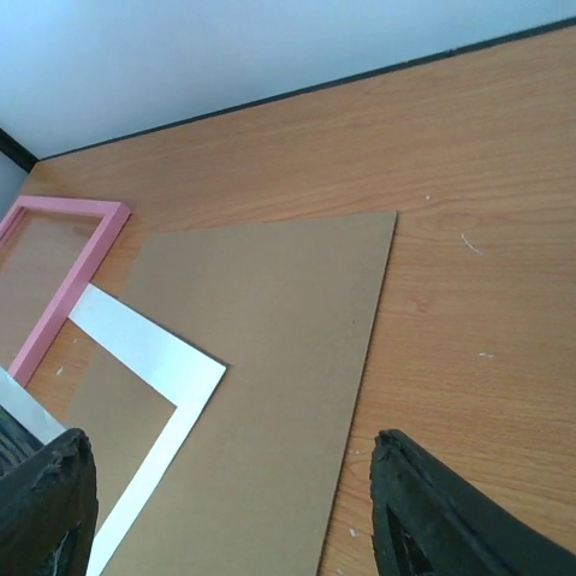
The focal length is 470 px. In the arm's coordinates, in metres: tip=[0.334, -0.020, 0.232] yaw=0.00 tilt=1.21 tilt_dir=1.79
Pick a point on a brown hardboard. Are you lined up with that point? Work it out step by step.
Brown hardboard: at (275, 297)
Going straight down, the gripper lands at: (454, 572)
Gap right in the picture ~ -0.088 m
Gap up in the picture ~ 0.213 m
Picture right, in the arm's axes = (cos(yaw), sin(yaw)) = (cos(0.00), sin(0.00)) = (1.000, 0.000)
Picture up, in the arm's axes = (-sin(yaw), cos(yaw)) = (0.000, 1.000)
Move = gap right * picture right + gap up * picture up = -0.088 * (1.000, 0.000) + 0.213 * (0.000, 1.000) = (-0.088, 0.213) m
Goal = tip + move = (0.334, -0.020) + (-0.088, 0.213) = (0.246, 0.193) m
Distance to move = sqrt((-0.088)**2 + 0.213**2) = 0.230 m
Lined up (within 0.02 m)? 0.230 >= 0.02, so no
